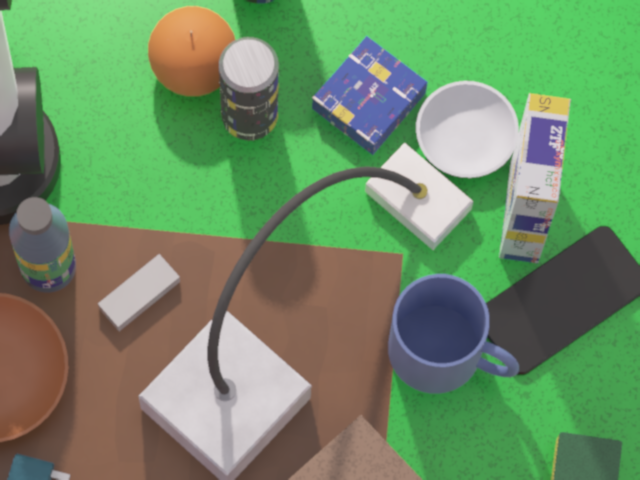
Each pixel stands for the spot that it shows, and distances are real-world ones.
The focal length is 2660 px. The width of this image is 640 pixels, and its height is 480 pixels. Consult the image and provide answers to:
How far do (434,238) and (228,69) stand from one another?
0.248 m

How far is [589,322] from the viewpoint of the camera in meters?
2.424

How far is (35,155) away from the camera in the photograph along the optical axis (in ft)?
7.651

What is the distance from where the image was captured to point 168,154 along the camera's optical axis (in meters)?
2.475

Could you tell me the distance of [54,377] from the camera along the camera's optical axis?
239.1 centimetres

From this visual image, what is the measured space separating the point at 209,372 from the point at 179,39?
13.07 inches

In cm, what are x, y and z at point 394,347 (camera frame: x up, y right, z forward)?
(-9.6, 6.6, 236.0)

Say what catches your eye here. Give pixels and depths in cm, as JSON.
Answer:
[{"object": "box", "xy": [534, 178], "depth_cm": 228.2}, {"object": "phone", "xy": [564, 298], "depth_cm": 243.1}]

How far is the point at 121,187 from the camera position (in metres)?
2.464

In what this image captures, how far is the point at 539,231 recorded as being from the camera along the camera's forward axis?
7.741 feet

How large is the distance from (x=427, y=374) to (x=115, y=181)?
35.3 centimetres

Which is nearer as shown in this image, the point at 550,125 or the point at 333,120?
the point at 550,125

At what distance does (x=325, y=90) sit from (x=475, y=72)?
149 millimetres

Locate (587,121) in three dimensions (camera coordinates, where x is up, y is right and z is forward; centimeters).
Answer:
(11.1, 25.1, 249.2)

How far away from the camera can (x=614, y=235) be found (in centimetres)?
245.0

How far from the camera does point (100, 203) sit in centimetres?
245.9
